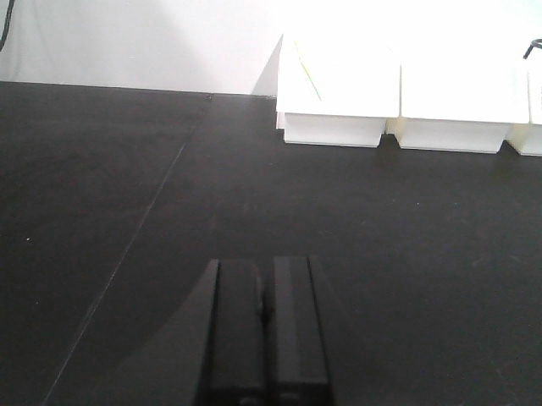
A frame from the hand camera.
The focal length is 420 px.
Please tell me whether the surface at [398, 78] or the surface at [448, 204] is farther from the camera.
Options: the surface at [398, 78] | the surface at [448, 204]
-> the surface at [398, 78]
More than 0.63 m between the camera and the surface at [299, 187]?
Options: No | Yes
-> No
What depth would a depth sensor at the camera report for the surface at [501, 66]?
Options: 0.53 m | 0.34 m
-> 0.53 m
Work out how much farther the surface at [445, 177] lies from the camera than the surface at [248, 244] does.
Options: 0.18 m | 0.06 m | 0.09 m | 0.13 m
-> 0.13 m
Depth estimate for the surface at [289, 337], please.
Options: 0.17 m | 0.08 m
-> 0.08 m
